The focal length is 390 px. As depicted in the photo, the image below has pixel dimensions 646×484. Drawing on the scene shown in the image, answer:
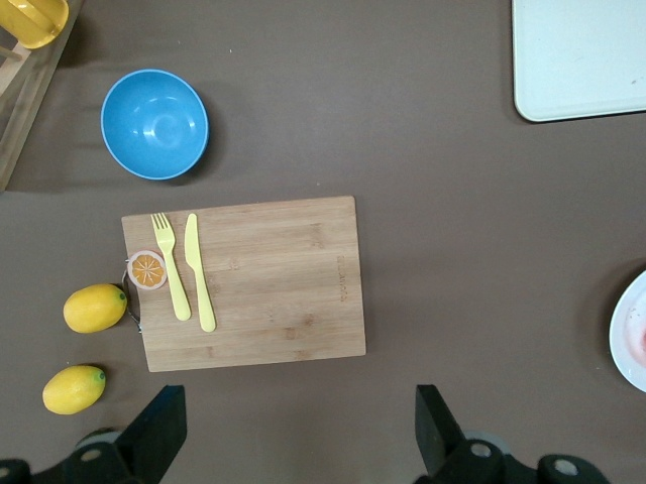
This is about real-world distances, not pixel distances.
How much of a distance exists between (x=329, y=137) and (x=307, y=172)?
58 mm

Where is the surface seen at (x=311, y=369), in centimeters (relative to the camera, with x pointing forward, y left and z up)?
(59.9, 2.3, -18.9)

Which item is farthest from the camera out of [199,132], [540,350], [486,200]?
[540,350]

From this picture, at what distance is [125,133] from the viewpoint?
512mm

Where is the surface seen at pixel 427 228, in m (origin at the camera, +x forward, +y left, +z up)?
(0.566, -0.146, 0.026)

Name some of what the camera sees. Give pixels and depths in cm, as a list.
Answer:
- cutting board (253,283): 56.5 cm

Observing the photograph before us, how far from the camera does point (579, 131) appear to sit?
546mm

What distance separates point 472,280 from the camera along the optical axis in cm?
57.8

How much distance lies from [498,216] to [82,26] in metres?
0.629

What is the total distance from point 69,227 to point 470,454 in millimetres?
622

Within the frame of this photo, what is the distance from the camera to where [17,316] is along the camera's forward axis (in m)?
0.584

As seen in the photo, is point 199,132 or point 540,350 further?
point 540,350

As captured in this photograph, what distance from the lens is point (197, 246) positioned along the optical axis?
553 millimetres

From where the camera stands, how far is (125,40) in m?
0.523

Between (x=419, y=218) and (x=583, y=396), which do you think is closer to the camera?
(x=419, y=218)

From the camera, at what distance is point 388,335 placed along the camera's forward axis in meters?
0.591

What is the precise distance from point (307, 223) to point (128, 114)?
27.5 cm

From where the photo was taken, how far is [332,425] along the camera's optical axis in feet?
2.015
